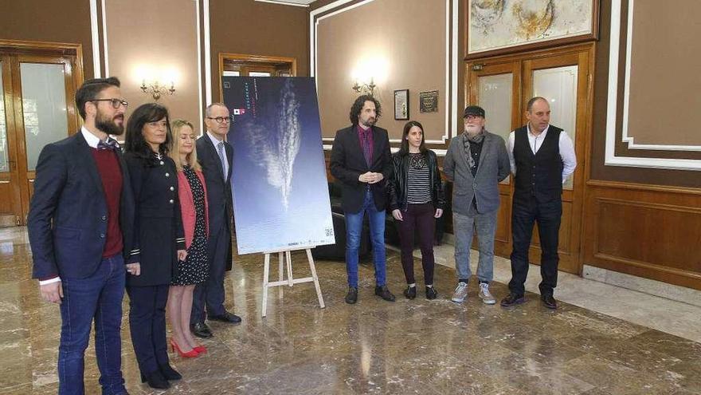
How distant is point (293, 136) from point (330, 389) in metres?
1.80

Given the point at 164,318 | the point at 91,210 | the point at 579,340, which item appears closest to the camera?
the point at 91,210

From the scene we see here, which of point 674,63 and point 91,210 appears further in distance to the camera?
point 674,63

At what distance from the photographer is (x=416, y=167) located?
4016 mm

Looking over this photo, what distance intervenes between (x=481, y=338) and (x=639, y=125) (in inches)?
89.0

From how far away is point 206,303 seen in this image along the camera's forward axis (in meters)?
3.71

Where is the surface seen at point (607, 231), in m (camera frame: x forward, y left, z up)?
(4.57, -2.18, -0.29)

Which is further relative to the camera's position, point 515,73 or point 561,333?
point 515,73

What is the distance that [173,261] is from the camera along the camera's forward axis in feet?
8.76

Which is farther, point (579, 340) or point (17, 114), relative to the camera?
point (17, 114)

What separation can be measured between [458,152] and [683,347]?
6.24ft

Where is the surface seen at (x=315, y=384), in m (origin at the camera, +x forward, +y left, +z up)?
(2.82, 0.19, -0.98)

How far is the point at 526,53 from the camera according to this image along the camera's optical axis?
16.9 feet

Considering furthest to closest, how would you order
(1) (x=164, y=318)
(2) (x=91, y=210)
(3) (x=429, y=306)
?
(3) (x=429, y=306) → (1) (x=164, y=318) → (2) (x=91, y=210)

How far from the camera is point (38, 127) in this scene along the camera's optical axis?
7.40 m

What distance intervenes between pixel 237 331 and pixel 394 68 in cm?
438

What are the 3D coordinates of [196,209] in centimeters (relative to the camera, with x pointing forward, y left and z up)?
(296, 85, -7)

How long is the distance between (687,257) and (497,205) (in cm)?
150

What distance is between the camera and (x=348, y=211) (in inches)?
158

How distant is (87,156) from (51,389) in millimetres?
1368

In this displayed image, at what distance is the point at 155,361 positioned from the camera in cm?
277

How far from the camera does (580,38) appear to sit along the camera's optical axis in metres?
4.61

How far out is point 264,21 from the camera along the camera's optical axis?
27.3 ft
